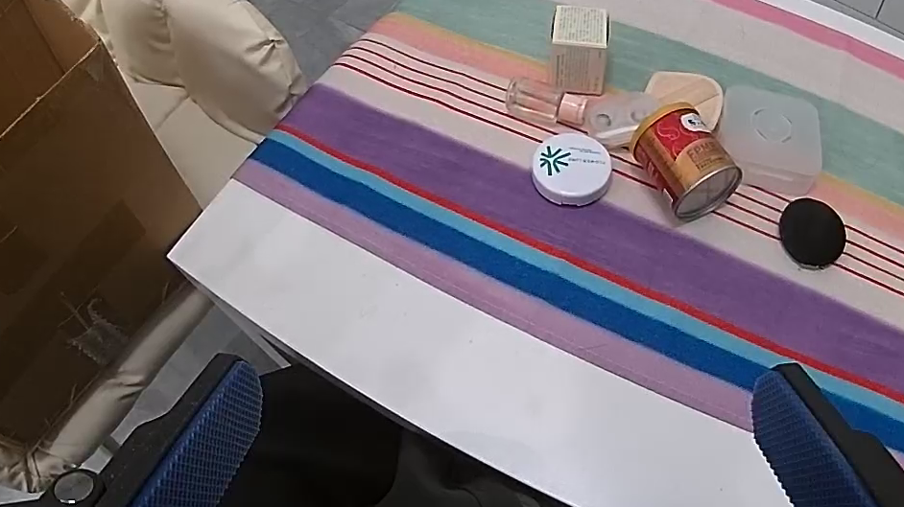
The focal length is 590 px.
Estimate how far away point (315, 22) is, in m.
1.288
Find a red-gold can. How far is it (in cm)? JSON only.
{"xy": [673, 146], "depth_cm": 37.7}
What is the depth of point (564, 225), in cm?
40.4
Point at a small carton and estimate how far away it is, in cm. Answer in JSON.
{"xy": [577, 58], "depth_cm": 44.6}
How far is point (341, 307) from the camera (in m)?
0.375
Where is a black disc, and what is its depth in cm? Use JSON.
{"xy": [812, 232], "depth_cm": 38.2}
